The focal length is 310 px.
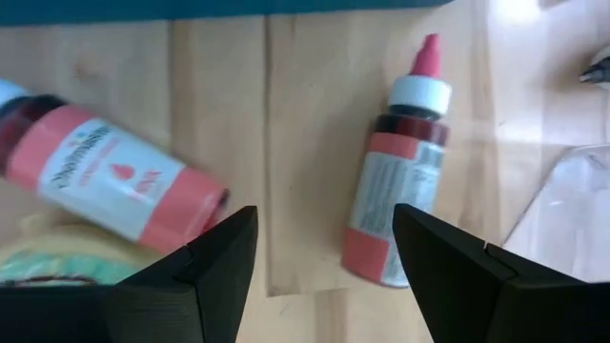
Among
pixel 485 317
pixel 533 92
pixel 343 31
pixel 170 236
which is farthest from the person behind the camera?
pixel 533 92

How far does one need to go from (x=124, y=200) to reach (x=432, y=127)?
124mm

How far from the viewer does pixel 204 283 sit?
61 mm

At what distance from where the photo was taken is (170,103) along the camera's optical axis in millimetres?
139

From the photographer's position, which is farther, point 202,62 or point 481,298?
point 202,62

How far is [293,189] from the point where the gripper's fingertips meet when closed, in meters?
0.049

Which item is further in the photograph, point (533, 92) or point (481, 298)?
point (533, 92)

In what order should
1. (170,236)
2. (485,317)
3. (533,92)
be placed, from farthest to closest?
(533,92) → (170,236) → (485,317)

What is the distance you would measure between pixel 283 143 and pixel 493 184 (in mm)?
130

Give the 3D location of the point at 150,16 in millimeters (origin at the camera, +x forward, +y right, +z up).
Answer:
(134, -67, 67)

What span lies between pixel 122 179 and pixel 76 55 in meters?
0.066

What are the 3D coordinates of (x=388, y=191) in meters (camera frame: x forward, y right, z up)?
(0.134, 0.036, -0.009)

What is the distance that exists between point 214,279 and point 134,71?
0.110 metres

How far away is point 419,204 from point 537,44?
142 millimetres

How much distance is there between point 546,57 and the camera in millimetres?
192

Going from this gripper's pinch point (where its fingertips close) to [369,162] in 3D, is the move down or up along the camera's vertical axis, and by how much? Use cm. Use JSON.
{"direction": "up", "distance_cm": 2.2}

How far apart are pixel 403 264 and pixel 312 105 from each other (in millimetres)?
89

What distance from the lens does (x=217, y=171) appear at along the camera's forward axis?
14.5 centimetres

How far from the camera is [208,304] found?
6.3 cm

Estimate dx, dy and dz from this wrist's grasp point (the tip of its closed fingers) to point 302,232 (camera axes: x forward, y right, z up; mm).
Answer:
(48, -11, -13)

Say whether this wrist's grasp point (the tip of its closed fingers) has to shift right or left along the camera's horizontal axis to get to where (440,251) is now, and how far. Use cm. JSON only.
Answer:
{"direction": "right", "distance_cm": 2.3}

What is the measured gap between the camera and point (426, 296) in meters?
0.085

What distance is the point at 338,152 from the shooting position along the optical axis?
160mm

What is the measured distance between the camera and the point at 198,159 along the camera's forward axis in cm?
14.3

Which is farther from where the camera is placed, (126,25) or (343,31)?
(343,31)

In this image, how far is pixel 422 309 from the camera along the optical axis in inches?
3.44

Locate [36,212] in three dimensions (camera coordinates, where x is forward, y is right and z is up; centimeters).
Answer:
(12.8, -11.1, -1.8)
